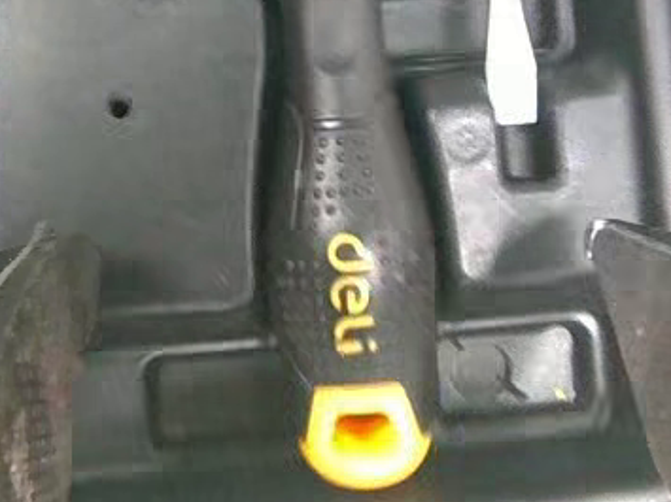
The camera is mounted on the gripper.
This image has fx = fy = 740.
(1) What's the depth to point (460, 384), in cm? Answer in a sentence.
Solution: Relative to the camera, point (460, 384) sits at a depth of 12.2 cm.
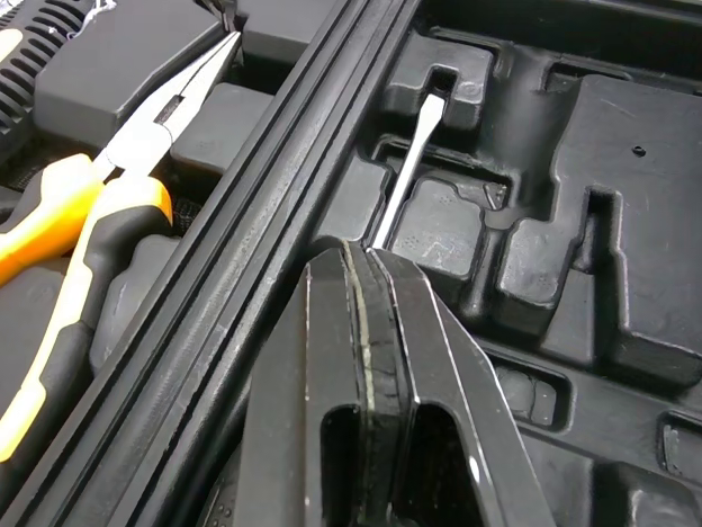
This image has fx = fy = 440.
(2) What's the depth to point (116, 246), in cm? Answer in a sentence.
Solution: Relative to the camera, point (116, 246) sits at a depth of 10.0 cm.
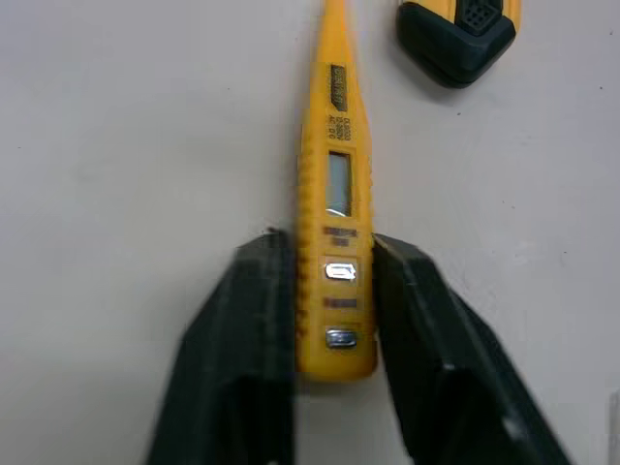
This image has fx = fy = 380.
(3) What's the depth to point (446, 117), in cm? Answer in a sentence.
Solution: Relative to the camera, point (446, 117) sits at a depth of 11.0 cm.
